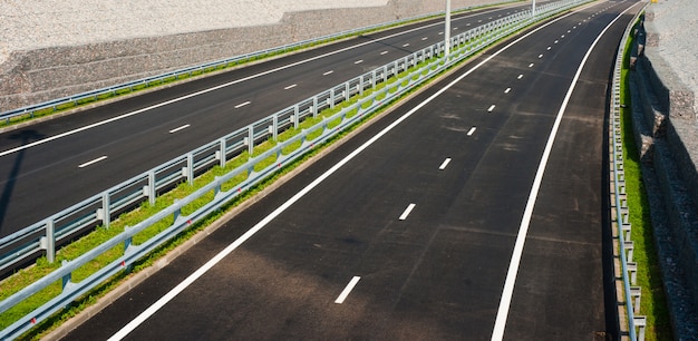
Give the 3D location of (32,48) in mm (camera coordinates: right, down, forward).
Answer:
(-16435, -6348, 40688)

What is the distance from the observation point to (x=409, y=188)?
24.8m

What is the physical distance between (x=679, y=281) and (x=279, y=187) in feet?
40.6

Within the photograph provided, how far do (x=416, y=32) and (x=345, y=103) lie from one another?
136 ft

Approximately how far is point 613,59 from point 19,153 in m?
45.6

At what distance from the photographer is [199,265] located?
59.3 ft

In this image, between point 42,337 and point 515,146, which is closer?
point 42,337

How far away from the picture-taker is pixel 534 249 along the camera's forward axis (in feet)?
64.8

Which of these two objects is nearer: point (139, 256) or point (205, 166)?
point (139, 256)

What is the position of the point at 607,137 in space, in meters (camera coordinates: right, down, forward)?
(11.05, -1.41, 33.50)

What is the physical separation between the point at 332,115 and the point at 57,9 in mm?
27809

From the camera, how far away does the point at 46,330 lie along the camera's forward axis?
14.3m

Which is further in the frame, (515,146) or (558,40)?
(558,40)

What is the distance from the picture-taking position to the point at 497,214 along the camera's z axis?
73.7ft

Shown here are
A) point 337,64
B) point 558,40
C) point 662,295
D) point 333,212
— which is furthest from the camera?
point 558,40

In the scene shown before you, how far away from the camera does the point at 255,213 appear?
72.9ft

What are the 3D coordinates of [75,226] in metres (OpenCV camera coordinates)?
(-6.68, 1.37, 19.09)

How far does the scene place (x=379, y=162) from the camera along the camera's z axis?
28.1 metres

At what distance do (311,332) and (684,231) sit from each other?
931 cm

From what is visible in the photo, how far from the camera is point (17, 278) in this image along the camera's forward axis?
1683 cm

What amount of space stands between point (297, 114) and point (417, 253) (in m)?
14.8

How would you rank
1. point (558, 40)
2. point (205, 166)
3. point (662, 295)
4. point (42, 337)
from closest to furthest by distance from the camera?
point (42, 337), point (662, 295), point (205, 166), point (558, 40)

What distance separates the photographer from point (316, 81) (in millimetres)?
47344
